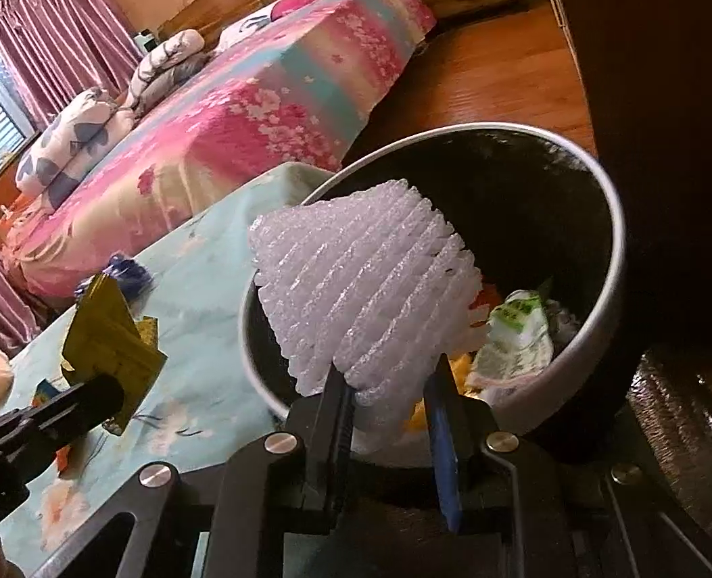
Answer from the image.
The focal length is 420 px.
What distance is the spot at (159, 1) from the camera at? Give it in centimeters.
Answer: Roughly 219.5 cm.
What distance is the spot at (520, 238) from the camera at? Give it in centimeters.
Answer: Roughly 23.9 cm.
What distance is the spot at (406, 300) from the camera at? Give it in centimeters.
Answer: Roughly 11.4 cm.
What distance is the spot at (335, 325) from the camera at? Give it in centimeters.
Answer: Roughly 11.4 cm.
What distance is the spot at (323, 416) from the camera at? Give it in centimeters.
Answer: Roughly 9.0 cm.
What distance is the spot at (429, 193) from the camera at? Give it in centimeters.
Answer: Roughly 24.7 cm.
